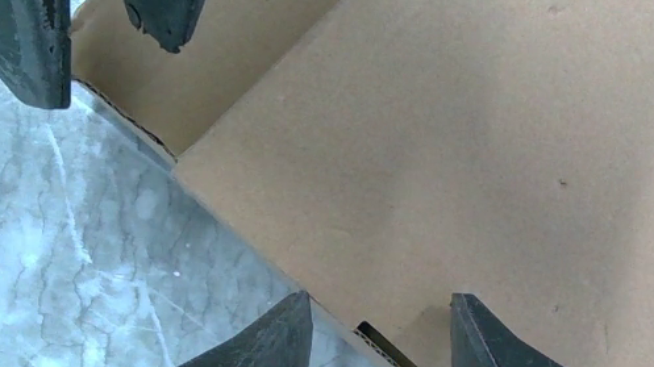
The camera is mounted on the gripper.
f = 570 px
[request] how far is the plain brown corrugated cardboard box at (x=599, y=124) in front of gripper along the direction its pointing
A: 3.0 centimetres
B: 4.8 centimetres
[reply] B: 4.8 centimetres
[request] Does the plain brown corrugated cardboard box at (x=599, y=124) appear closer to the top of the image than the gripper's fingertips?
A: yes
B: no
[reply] A: yes
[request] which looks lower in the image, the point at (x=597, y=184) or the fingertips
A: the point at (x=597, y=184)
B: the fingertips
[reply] B: the fingertips
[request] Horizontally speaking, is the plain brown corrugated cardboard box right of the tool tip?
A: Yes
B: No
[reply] A: Yes
